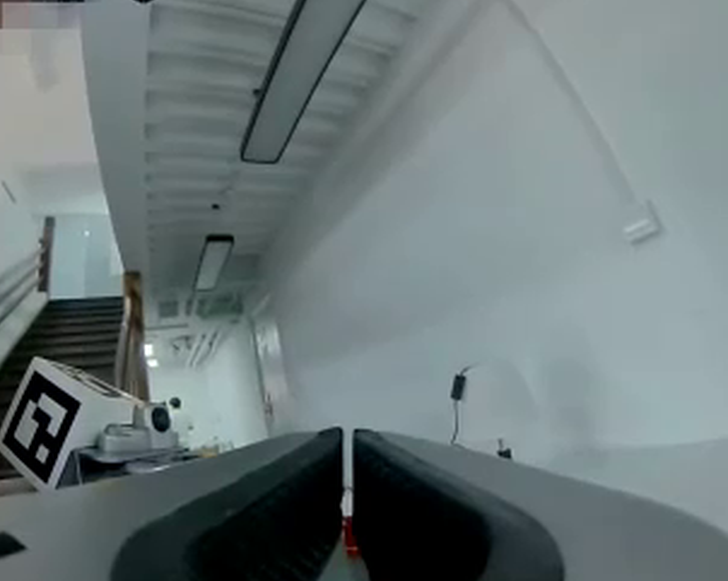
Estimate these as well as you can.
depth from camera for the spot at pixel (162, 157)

77.1 inches

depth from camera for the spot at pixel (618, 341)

34.8 inches

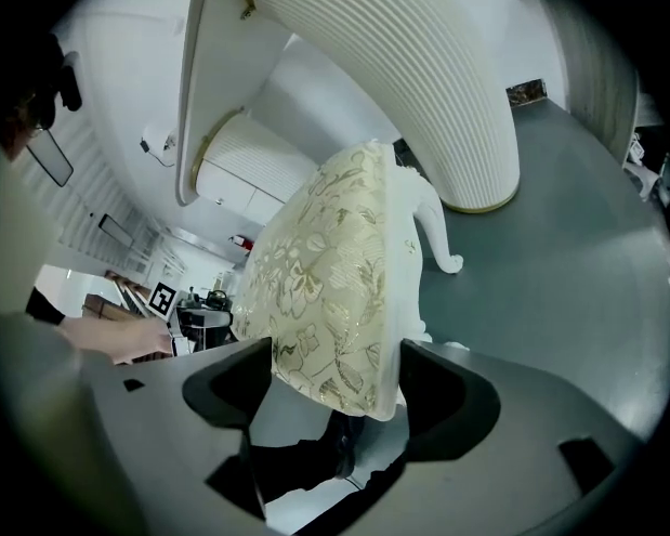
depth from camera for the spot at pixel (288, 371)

3.4 inches

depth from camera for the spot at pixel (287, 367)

3.4 inches

